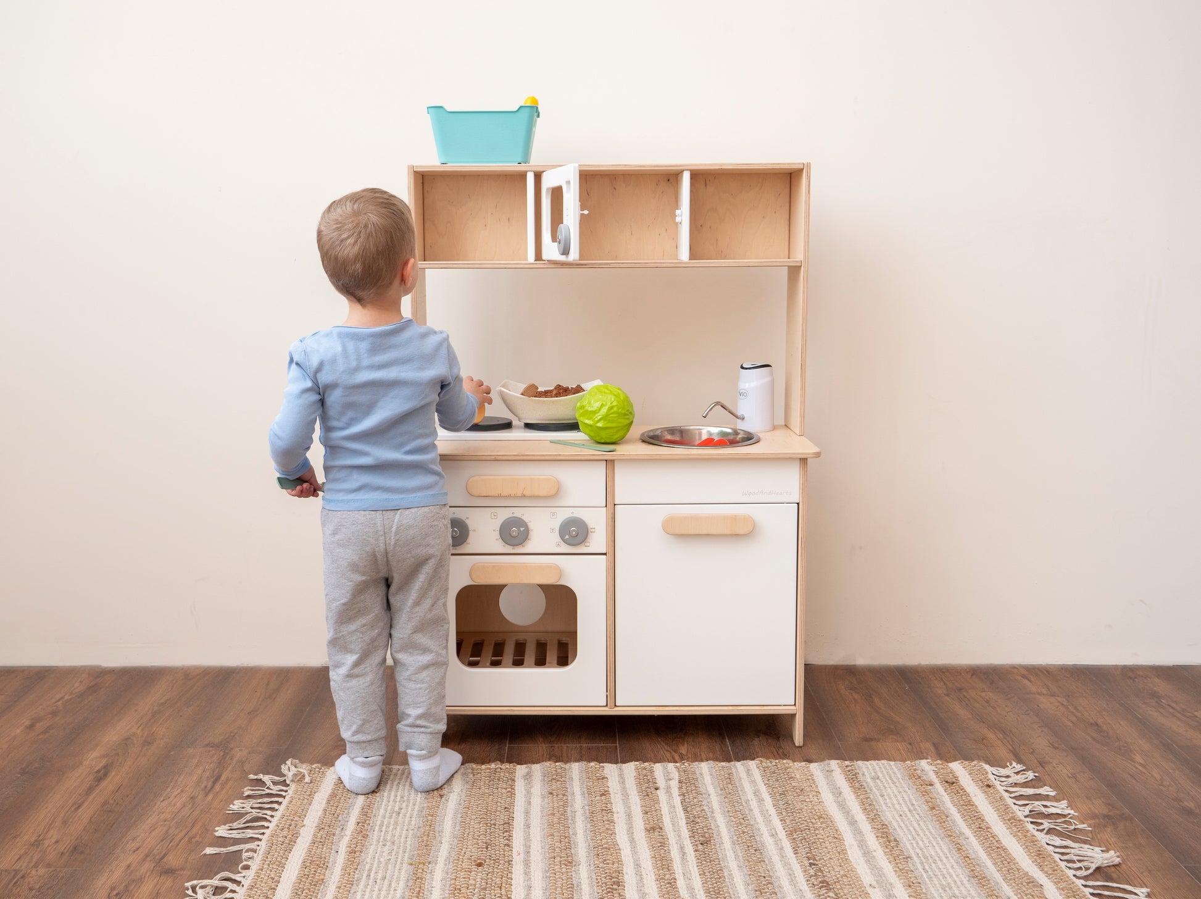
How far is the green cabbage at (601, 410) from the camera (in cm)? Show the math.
Edge pixels: (605, 384), (605, 443)
Physical size ≈ 13.1 cm
Apparent size = 443 - 384 = 59 px
Focal length ≈ 960 px
Distance from the camera = focal length × physical size / apparent size = 960 × 13.1 / 59 = 213.2 cm
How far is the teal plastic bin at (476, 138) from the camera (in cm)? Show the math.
Edge pixels: (427, 112), (539, 111)
Physical size ≈ 25.7 cm
Apparent size = √((539 - 427)² + (112 - 111)²) = 112 px
Distance from the camera = focal length × physical size / apparent size = 960 × 25.7 / 112 = 220.3 cm
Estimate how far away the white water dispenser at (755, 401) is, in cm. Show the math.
Edge pixels: (755, 363), (755, 431)
Physical size ≈ 16.6 cm
Apparent size = 431 - 363 = 68 px
Distance from the camera = focal length × physical size / apparent size = 960 × 16.6 / 68 = 234.4 cm
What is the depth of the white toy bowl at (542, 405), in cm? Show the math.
Edge pixels: (500, 385), (602, 384)
Physical size ≈ 24.6 cm
Apparent size = √((602 - 500)² + (385 - 384)²) = 102 px
Distance from the camera = focal length × physical size / apparent size = 960 × 24.6 / 102 = 231.5 cm
